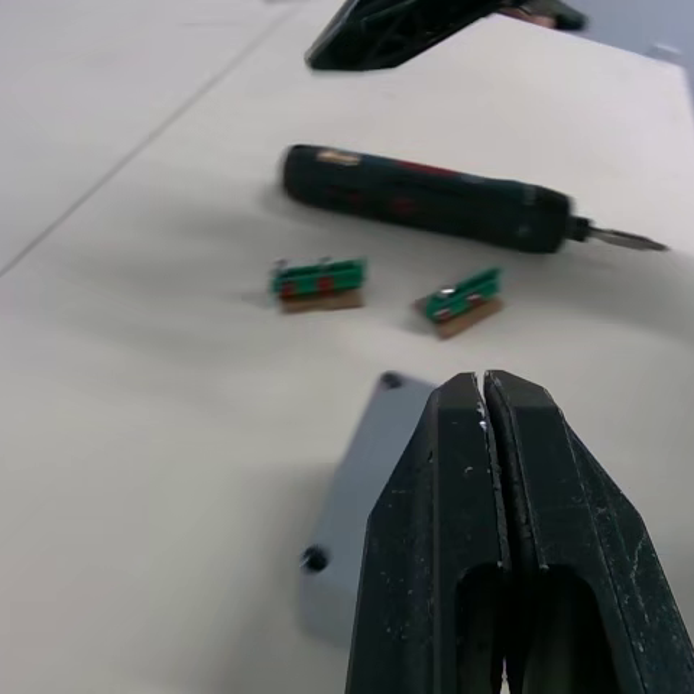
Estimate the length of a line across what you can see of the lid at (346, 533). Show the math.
Real size ~ 8.7 cm
Edges: (313, 635), (397, 380)
Apparent size = sqrt((397 - 313)**2 + (635 - 380)**2) = 268 px
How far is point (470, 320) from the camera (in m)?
0.297
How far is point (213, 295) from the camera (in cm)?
27.6
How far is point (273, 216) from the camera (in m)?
0.323
